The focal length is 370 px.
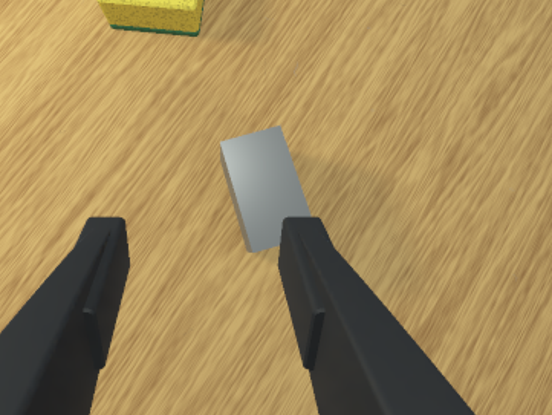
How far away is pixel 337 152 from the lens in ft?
0.936

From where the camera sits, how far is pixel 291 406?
0.264m

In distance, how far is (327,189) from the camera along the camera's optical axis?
0.923 feet

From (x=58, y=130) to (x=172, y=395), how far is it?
0.662 feet

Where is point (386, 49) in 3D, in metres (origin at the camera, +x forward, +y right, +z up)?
(0.299, 0.084, 0.125)

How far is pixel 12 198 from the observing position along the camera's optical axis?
0.246 m

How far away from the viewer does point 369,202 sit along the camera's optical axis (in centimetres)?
28.5

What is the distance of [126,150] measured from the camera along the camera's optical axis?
0.859 ft

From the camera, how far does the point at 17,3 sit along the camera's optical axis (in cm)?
25.9

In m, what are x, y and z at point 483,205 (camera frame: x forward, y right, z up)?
(0.296, 0.140, 0.005)

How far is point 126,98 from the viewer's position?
265mm

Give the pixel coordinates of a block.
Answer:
(262,186)
